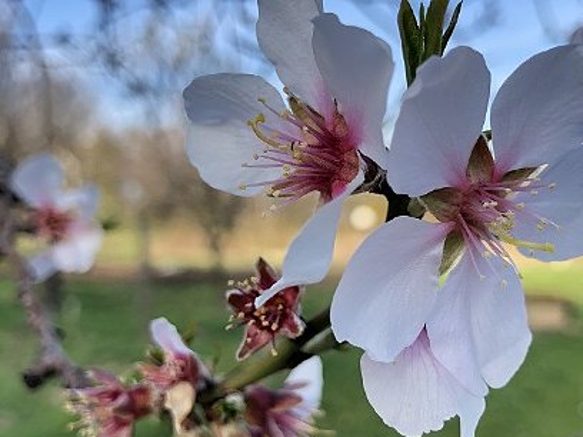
(1) Which is farther from the spot the photo was taken from, the pink petal at (356, 79) or the blurred white flower at (57, 217)?
Solution: the blurred white flower
(2) Please verify whether the lens is less than 3.2 inches from the spot at pixel (569, 90). (yes/no)
Solution: no
(3) How far from the pink petal at (356, 79) is the spot at pixel (569, 90) (inches)?
Solution: 0.9 inches
(4) Looking at this photo, what's the depth of the pink flower center at (490, 213) (inches)?
Solution: 6.6 inches
